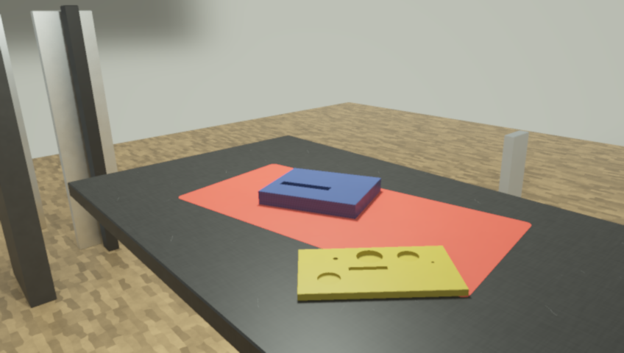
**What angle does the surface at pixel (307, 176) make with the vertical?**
90 deg

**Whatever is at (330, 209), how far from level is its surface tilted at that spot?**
90 deg

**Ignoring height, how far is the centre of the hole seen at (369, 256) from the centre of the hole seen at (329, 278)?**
7 centimetres

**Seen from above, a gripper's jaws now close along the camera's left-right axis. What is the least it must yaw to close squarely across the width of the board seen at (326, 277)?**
90 deg

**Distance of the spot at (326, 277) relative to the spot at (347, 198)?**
21 centimetres

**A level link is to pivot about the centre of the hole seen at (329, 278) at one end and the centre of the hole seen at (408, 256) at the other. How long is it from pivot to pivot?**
11 centimetres

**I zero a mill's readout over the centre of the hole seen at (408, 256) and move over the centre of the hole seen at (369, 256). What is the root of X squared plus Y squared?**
5 centimetres

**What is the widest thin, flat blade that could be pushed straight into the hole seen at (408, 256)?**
3 centimetres

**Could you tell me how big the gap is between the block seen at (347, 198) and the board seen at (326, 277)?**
11 centimetres

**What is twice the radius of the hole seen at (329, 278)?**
3 centimetres

